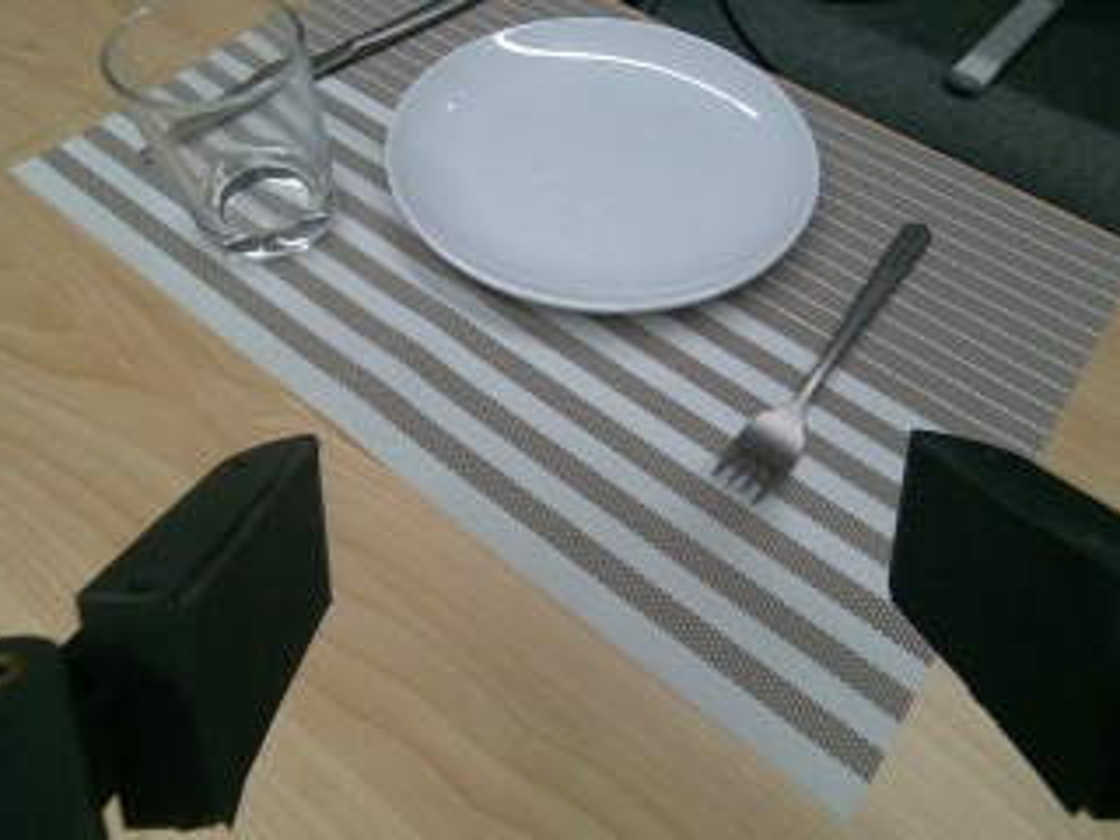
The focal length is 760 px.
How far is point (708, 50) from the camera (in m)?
0.39
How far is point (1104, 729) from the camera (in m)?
0.07
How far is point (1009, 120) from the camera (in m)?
1.42
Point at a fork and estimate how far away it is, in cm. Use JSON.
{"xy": [764, 449], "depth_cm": 28.9}
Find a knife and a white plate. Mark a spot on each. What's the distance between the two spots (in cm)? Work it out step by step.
Knife: pixel (372, 47), depth ~ 41.4 cm
White plate: pixel (603, 155), depth ~ 36.9 cm
Difference in the image plane ~ 14.4 cm
Depth difference = 41.4 - 36.9 = 4.5 cm
Total distance = sqrt(difference in the image plane**2 + depth difference**2) = sqrt(14.4**2 + 4.5**2) = 15.1 cm
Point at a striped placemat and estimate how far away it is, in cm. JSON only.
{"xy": [554, 418], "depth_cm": 29.9}
